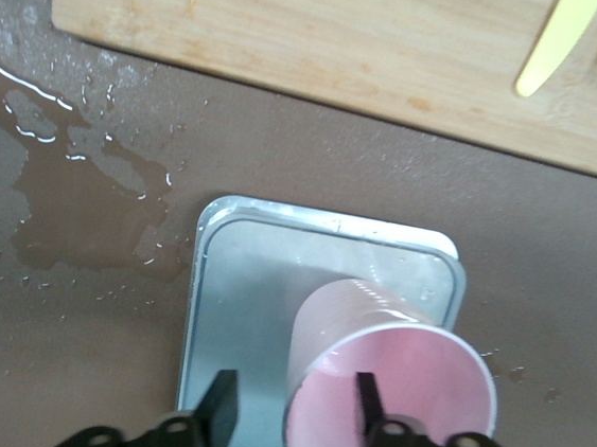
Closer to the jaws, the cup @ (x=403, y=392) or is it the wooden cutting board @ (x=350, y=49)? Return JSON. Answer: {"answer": "cup"}
